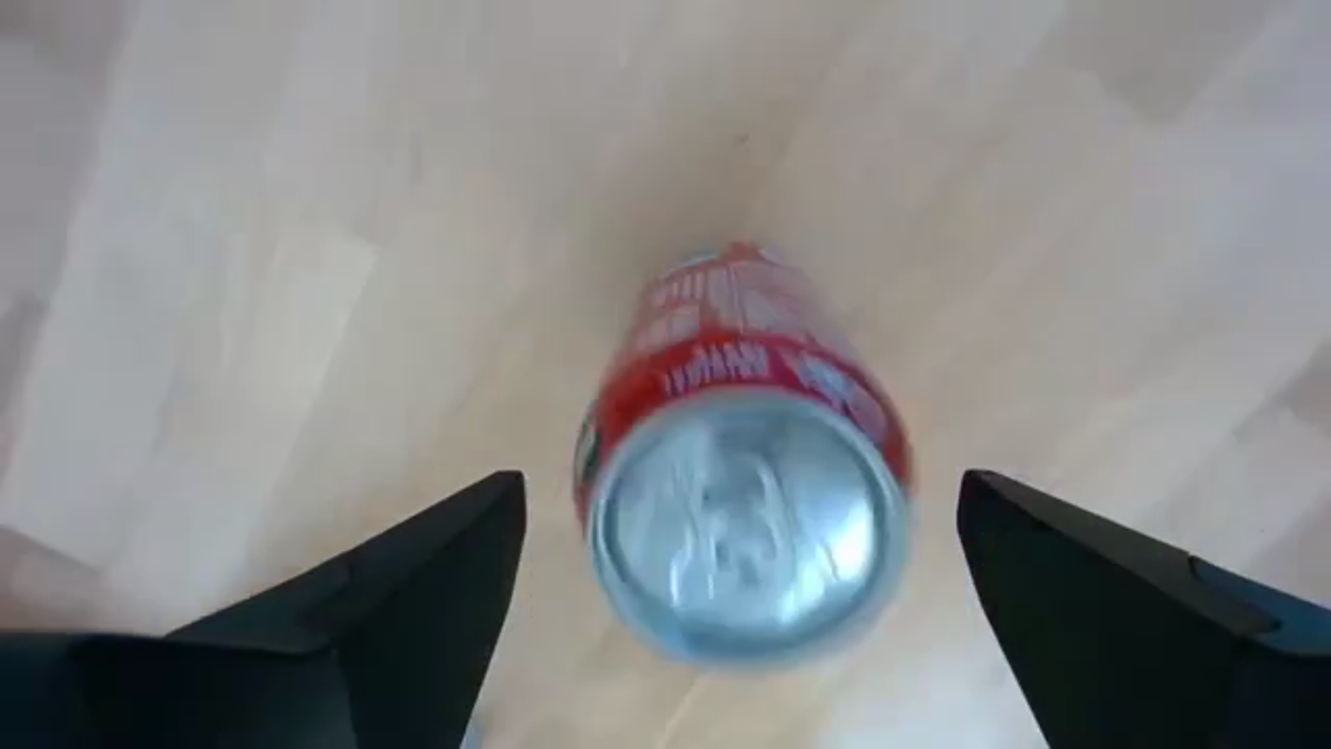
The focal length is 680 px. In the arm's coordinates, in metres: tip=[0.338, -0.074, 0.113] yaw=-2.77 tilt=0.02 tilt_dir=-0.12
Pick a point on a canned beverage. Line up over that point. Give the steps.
Canned beverage: at (741, 465)
Going straight down, the gripper lands at: (733, 494)
Error right in the picture ≈ 0.001 m
Error up in the picture ≈ 0.005 m
Picture right, in the arm's axes = (cos(yaw), sin(yaw)) = (cos(-2.77), sin(-2.77)) = (-0.932, -0.363)
Picture up, in the arm's axes = (-sin(yaw), cos(yaw)) = (0.363, -0.932)
Move = error right × picture right + error up × picture up = 0.001 × (-0.932, -0.363) + 0.005 × (0.363, -0.932) = (0.001, -0.005) m
Goal = tip + move = (0.338, -0.074) + (0.001, -0.005) = (0.339, -0.079) m
Distance to move = √(0.001² + (-0.005)²) = 0.005 m
Already lined up (within 0.02 m)? 0.005 < 0.02, so yes
